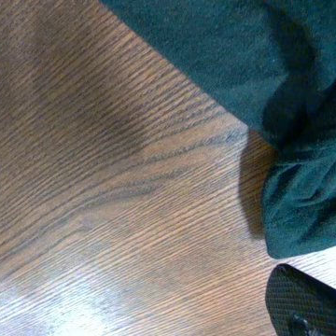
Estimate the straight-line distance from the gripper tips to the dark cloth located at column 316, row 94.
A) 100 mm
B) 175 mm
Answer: A
